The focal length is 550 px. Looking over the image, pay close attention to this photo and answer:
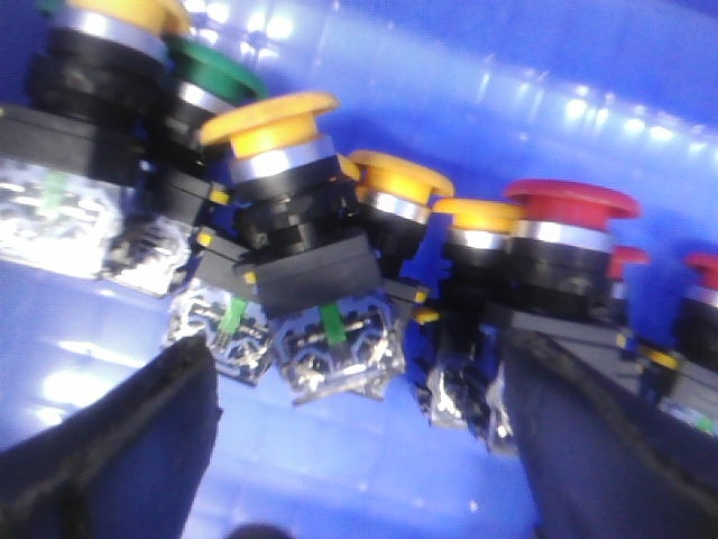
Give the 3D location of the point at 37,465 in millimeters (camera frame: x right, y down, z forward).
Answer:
(-38, 26, 64)

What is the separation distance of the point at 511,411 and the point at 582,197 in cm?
6.5

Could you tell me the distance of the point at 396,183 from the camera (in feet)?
0.579

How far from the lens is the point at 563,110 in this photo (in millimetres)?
215

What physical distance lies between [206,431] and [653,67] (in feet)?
0.692

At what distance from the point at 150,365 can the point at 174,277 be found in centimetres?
8.4

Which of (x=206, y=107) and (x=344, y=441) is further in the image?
(x=344, y=441)

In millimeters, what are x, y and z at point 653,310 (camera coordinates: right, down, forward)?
(113, 25, 214)

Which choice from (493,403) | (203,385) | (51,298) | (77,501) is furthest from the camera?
(51,298)

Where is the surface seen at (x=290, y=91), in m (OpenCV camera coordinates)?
(-0.026, -0.057, 0.205)

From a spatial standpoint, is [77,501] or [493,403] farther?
[493,403]

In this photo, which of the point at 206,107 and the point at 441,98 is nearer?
the point at 206,107

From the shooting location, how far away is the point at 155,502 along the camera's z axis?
0.278 feet

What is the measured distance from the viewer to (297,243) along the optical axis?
14.7cm

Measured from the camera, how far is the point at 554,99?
21.4 cm

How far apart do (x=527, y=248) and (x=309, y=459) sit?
11.2cm

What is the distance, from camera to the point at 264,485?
203mm

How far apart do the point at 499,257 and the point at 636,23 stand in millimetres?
118

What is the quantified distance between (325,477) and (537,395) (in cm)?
12.3

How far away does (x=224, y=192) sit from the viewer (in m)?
0.178

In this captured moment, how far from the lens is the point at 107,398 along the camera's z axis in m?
0.084

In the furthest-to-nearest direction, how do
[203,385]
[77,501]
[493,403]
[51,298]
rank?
[51,298] → [493,403] → [203,385] → [77,501]

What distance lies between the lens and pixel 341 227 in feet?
0.501
